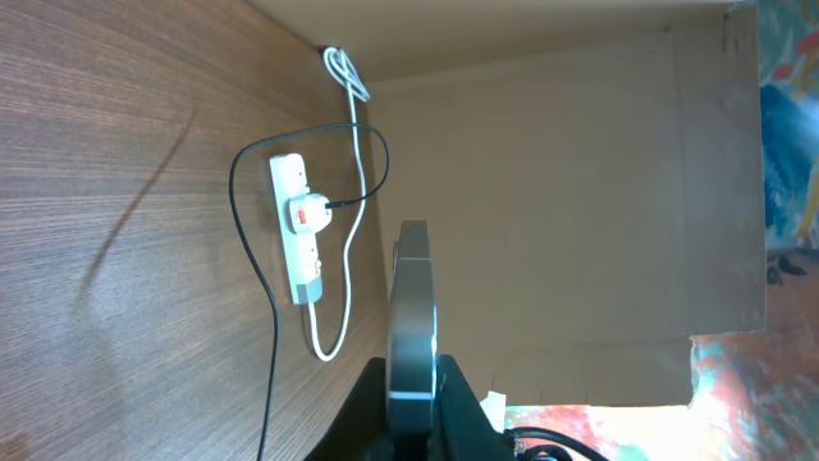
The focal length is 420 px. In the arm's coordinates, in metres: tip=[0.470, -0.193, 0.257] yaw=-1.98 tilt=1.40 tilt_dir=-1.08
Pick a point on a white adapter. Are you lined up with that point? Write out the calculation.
White adapter: pixel (305, 217)
Going straight down, the gripper lands: left of the image
Offset right in the image ≈ 0.319 m
Offset up in the image ≈ 0.221 m
Image right, in the arm's axes = (cos(yaw), sin(yaw)) = (cos(-1.98), sin(-1.98)) = (-0.398, -0.917)
Image up, in the arm's axes = (-sin(yaw), cos(yaw)) = (0.917, -0.398)
Move = offset right × image right + offset up × image up = 0.319 × (-0.398, -0.917) + 0.221 × (0.917, -0.398) = (0.076, -0.380) m
New position = tip + move = (0.470, -0.193) + (0.076, -0.380) = (0.546, -0.573) m
Length of the move = √(0.076² + (-0.380)²) = 0.388 m
Lined up (within 0.02 m)? 0.388 ≥ 0.02, so no
